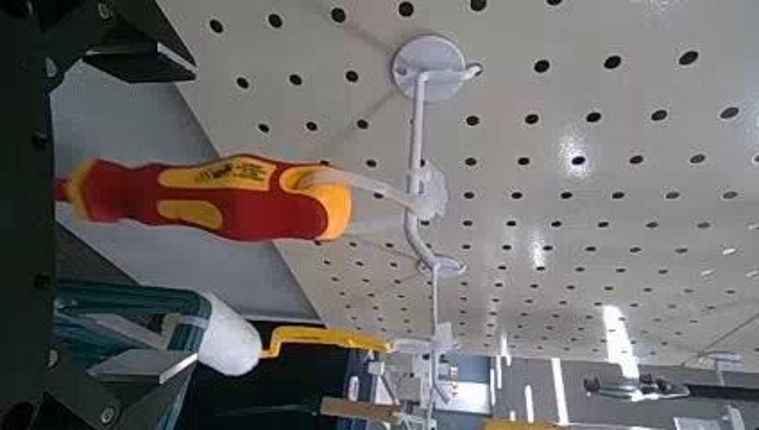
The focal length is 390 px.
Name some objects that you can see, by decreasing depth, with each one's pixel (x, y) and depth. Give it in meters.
- yellow handled white tool: [281, 335]; 0.303 m
- white metal hook rack: [437, 68]; 0.175 m

